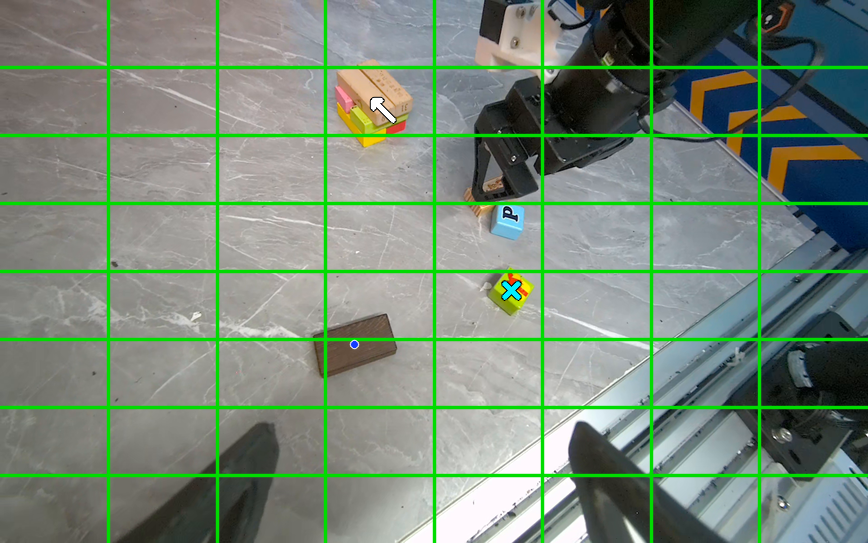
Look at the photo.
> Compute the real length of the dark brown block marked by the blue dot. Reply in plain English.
I'd put the dark brown block marked by the blue dot at 0.060 m.
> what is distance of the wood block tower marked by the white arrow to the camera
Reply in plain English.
0.321 m, roughly.
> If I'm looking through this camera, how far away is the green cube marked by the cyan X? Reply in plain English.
About 0.275 m from the camera.
